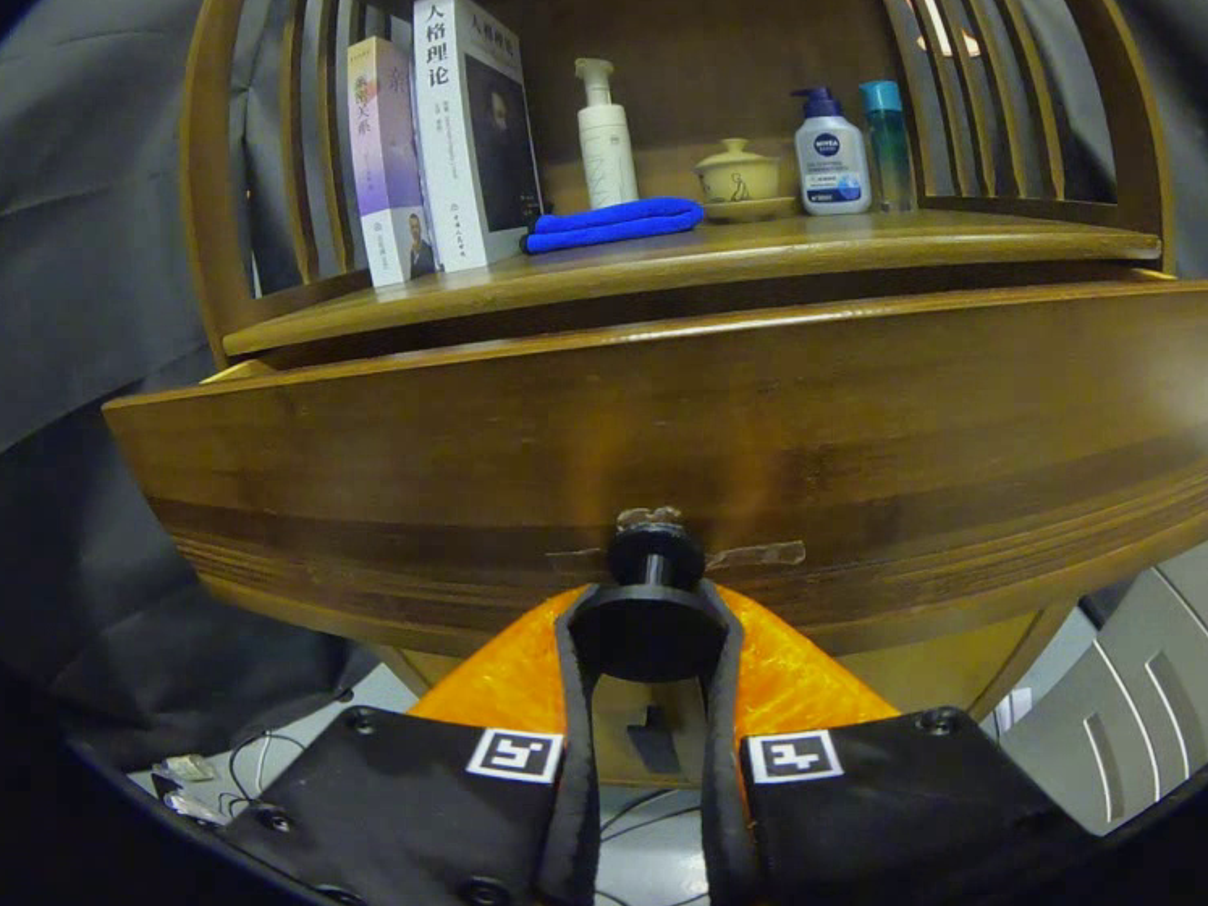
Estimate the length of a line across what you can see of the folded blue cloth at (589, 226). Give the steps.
True size ≈ 13.2 cm
Edges: (527, 236), (702, 209)
Size in the image = √((702 − 527)² + (236 − 209)²) = 177 px
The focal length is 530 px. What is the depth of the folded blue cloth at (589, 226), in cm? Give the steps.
Distance = focal length × true size / size in the image = 530 × 13.2 / 177 = 39.5 cm
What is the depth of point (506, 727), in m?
0.073
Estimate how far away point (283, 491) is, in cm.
14.9
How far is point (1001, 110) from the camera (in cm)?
27.6
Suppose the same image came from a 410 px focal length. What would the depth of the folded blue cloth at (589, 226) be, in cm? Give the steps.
Distance = focal length × true size / size in the image = 410 × 13.2 / 177 = 30.6 cm
